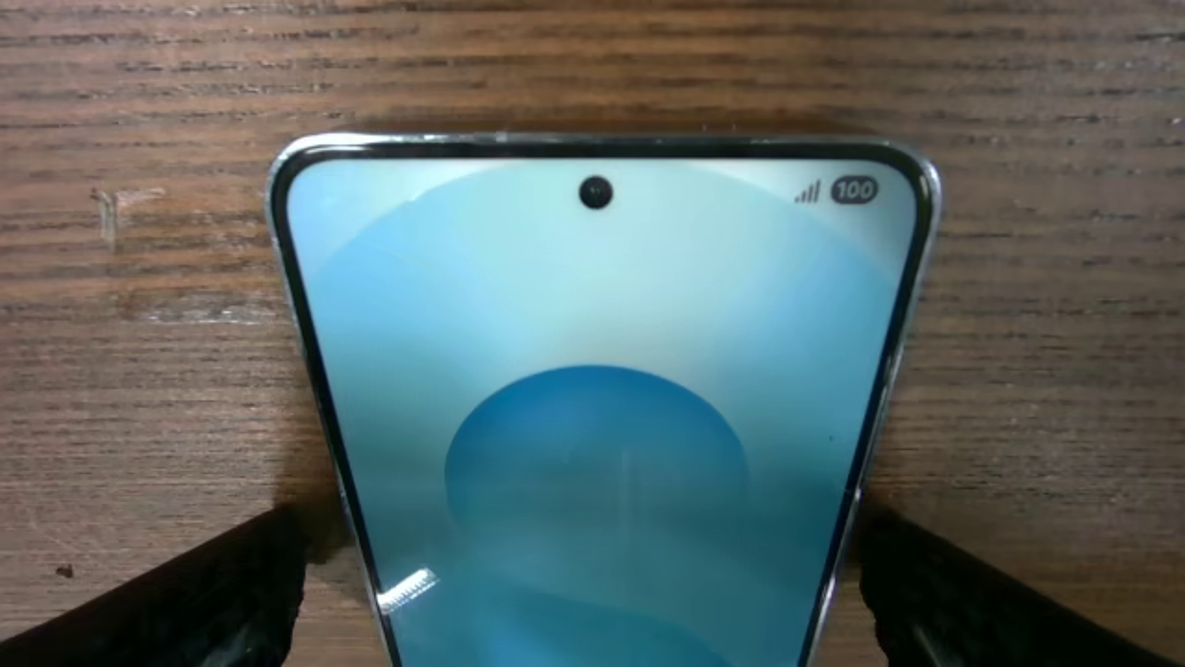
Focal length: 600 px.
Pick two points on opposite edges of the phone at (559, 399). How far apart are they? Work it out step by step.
True span ≈ 7.1 cm
Edge pixels: (319, 399), (884, 399)
Span in pixels = 884 - 319 = 565 px
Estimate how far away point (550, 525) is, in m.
0.085
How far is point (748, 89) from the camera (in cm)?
6.5
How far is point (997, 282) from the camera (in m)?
0.076
